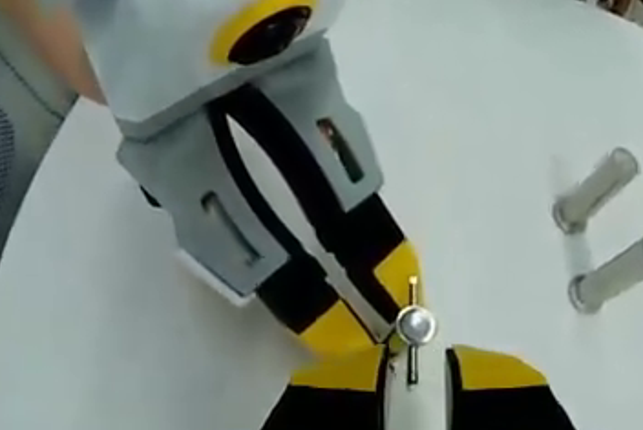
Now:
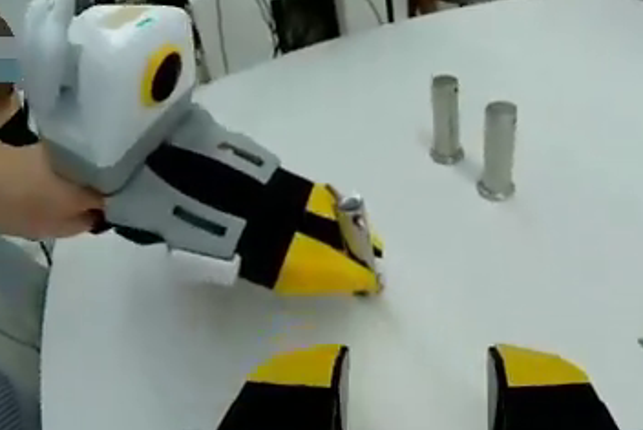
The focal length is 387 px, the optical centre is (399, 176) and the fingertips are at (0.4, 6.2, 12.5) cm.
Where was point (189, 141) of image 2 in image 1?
[284, 94]
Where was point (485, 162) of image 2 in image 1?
[598, 271]
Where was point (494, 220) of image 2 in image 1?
[566, 331]
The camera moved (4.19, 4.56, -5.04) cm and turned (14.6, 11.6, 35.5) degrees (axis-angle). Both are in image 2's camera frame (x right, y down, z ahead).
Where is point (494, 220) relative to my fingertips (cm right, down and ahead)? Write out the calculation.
Same point in image 1: (566, 331)
Lens distortion: large, but it has little effect on this depth
Corrected for the turn = (566, 331) rotated by (-14.6, -11.6, -35.5) degrees = (583, 322)
Parallax in y = 322 − 220 = 102 px
Pixels from centre = 322 − 176 = 146 px
Depth = (focal length × move down − pixels from centre × move ahead) / parallax = (387 × 4.56 − 146 × (-5.04)) / 102 = (1764.72 − (-735.84)) / 102 = 2500.56 / 102 = 24.5 cm
Right of the camera ≈ 6.2 cm
Down from the camera ≈ 2.9 cm
Offset = (right, down, depth) − fingertips = (6.2, 2.9, 24.5) − (0.4, 6.2, 12.5) = (5.8, -3.3, 12.0) cm
Between the fingers? no
